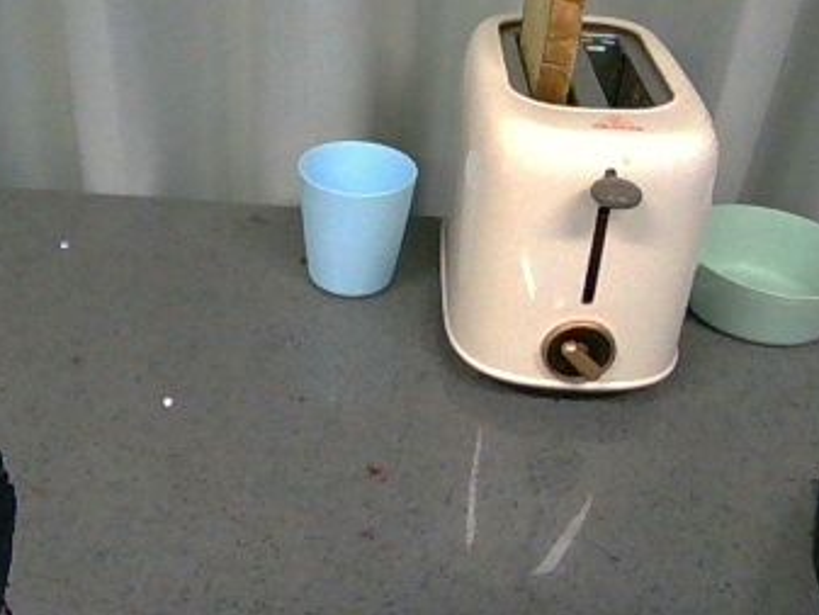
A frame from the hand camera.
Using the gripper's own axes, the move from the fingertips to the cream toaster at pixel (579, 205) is 12 centimetres to the right, 14 centimetres down and 37 centimetres forward.
